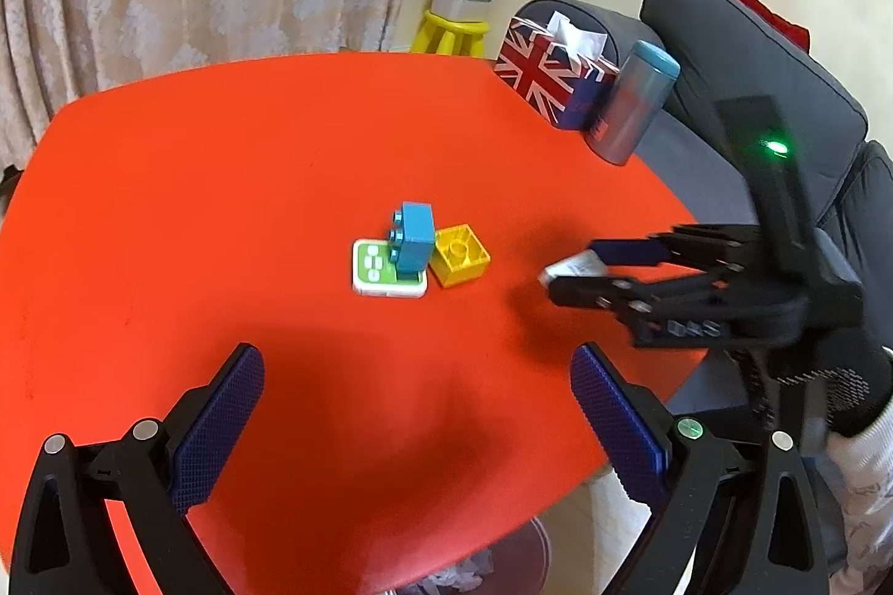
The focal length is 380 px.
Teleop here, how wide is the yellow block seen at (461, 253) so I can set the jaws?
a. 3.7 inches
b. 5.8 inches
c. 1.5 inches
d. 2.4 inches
c.
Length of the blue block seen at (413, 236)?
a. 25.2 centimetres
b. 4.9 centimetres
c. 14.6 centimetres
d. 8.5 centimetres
b.
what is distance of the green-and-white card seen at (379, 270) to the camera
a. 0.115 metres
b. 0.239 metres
b.
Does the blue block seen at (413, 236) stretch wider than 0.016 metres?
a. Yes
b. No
a.
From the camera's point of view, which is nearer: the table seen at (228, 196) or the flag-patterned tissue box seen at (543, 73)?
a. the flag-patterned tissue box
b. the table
b.
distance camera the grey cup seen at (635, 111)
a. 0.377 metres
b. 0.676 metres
a.
